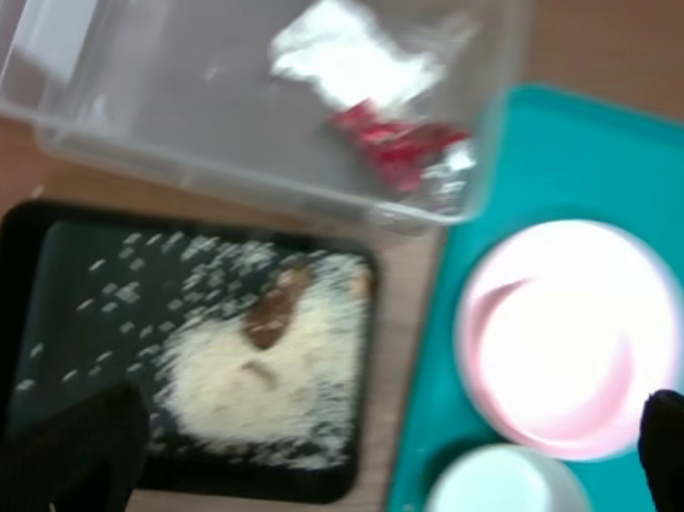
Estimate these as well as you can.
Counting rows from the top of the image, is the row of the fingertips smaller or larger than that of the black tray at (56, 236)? larger
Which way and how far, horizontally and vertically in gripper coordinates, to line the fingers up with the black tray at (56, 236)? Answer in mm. 259 to the left, 106 down
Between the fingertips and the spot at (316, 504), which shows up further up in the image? the fingertips
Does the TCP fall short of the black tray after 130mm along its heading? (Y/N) Y
